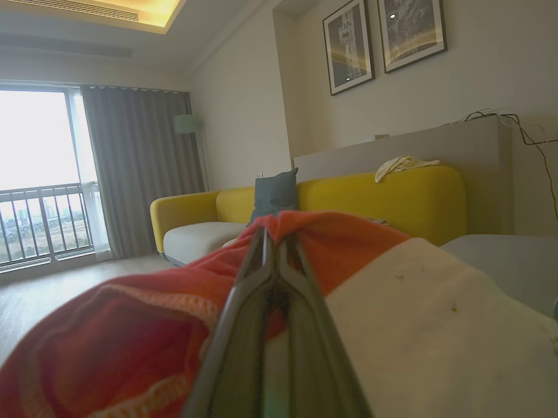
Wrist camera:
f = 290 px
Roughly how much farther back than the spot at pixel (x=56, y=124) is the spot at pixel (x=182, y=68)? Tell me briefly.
I'd say 2.1 feet.
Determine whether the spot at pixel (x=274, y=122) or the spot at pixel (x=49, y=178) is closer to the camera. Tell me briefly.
The spot at pixel (x=274, y=122) is closer.
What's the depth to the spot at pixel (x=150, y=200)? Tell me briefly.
Depth: 11.4 feet.
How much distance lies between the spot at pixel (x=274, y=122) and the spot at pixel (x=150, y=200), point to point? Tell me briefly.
My estimate is 6.2 feet.
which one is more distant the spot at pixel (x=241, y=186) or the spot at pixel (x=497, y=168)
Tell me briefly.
Looks like the spot at pixel (x=241, y=186).
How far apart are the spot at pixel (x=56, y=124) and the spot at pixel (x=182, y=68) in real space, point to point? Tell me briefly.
They're about 5.2 feet apart.
